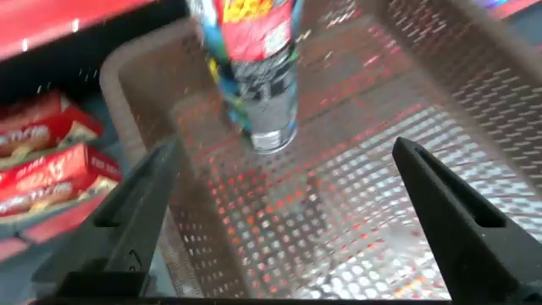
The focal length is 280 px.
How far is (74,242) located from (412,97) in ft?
1.31

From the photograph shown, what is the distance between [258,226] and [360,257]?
4.73 inches

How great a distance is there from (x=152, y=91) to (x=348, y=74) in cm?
26.0

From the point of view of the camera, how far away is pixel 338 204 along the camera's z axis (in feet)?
1.09

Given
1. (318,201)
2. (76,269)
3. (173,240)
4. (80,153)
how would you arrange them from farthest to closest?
(80,153) → (318,201) → (173,240) → (76,269)

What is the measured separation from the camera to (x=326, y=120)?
0.37 m

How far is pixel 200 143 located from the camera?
1.198 feet

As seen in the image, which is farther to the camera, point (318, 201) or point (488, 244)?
point (318, 201)

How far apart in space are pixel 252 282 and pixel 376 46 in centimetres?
34.3

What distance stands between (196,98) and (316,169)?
19.1 cm

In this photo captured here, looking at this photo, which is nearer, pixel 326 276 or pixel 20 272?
pixel 326 276

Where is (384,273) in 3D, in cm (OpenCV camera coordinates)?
(12.9, 12.8, 30.0)

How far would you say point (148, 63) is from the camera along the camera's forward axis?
31.9cm

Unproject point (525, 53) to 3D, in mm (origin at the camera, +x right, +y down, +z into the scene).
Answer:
(235, -93, 247)

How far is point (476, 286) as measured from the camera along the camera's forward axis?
0.237ft

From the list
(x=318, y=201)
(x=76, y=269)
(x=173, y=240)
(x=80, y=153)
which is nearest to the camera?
(x=76, y=269)

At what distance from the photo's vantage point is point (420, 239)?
29.9cm

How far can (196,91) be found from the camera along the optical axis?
383 millimetres

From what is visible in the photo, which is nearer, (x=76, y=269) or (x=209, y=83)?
(x=76, y=269)

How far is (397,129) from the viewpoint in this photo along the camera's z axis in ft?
1.18

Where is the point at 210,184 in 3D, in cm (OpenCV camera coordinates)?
(-6.9, 3.6, 34.5)

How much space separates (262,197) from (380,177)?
0.482ft

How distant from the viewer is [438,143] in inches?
13.57
